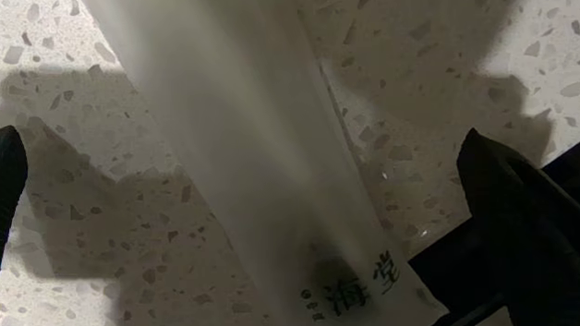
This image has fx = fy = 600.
The surface at (572,6) or the surface at (525,222), farther from camera? Answer in JSON.
Answer: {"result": "surface at (572,6)"}
Could you estimate how far the surface at (306,3) is from the camera (inches)? Answer in JSON.
Answer: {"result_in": 4.8}
Distance between the surface at (542,218) and the surface at (572,6) please
(in inches) Answer in JSON.
Answer: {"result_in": 2.1}
How far is the surface at (400,187) away from the surface at (219,38) (inches)? Answer in JSON.
Answer: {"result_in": 2.3}
